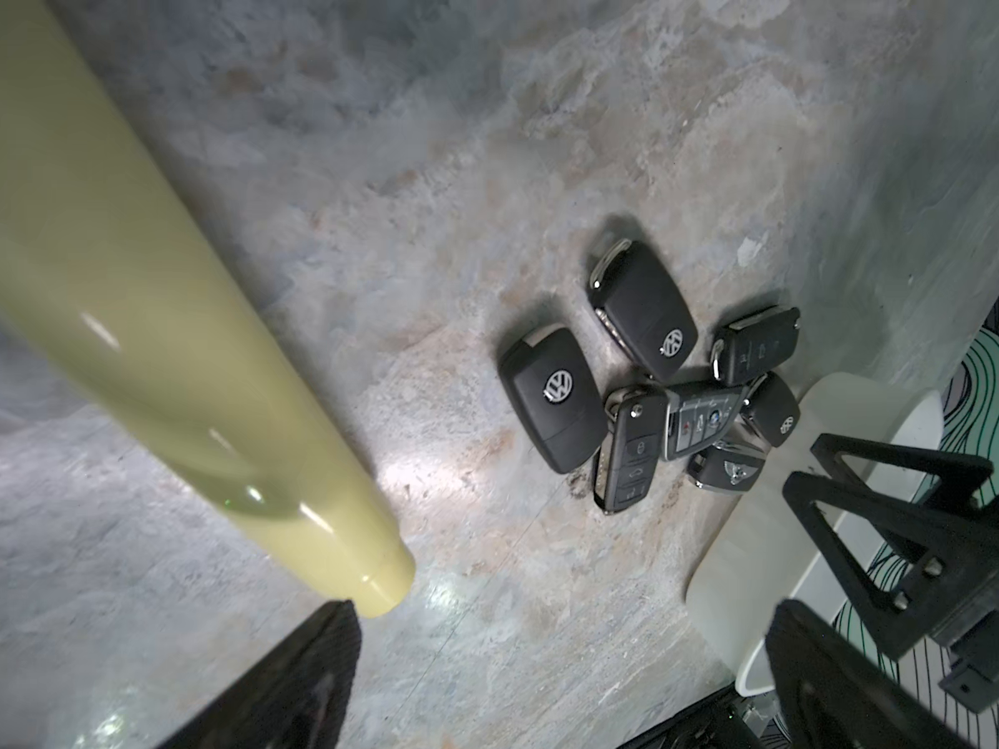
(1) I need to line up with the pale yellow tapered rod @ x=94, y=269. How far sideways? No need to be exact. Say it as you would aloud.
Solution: Left by eight centimetres
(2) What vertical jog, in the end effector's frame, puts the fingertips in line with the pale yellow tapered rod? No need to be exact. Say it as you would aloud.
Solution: Up by seven centimetres
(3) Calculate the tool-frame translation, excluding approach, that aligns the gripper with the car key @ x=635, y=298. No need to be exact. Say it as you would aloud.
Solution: Right by three centimetres, up by four centimetres
